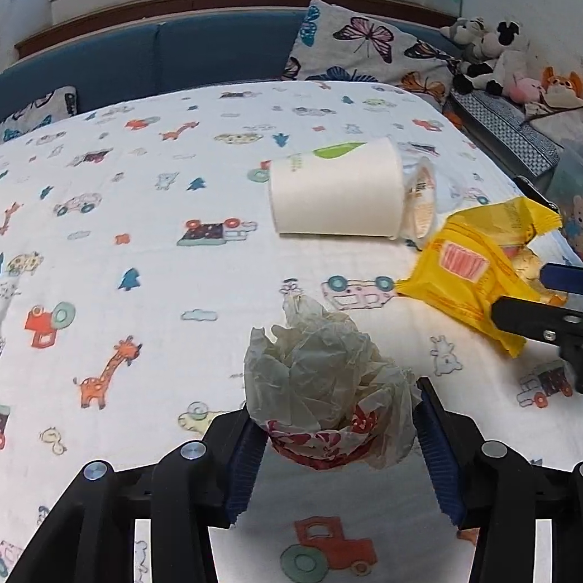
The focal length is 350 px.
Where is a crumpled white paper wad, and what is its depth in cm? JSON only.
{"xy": [324, 366], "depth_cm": 9.3}
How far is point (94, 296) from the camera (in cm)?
18.6
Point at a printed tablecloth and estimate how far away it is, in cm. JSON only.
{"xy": [118, 254], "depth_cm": 20.9}
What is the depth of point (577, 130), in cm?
76.4
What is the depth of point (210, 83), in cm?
92.9
